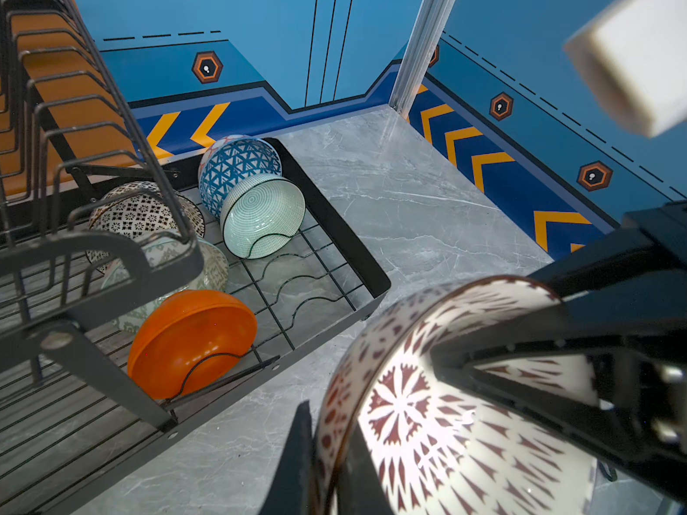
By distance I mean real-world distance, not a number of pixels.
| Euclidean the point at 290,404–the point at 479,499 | 23.3 cm |
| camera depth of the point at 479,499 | 12.6 cm |
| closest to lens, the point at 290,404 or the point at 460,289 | the point at 460,289 |
